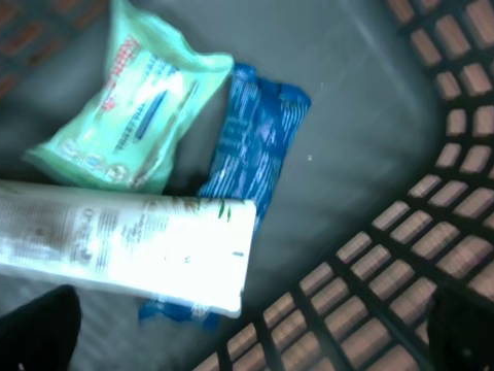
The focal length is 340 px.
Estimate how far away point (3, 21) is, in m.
0.16
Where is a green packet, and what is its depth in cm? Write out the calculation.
Pixel: (109, 153)
Edge pixels: (85, 187), (175, 29)
Span in pixels = sqrt((175 - 85)^2 + (187 - 29)^2) = 182 px
Real span: about 11.7 cm
Depth = focal length * real span / span in pixels = 340 * 11.7 / 182 = 21.9 cm
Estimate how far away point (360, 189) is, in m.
0.27
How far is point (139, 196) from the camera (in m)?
0.22
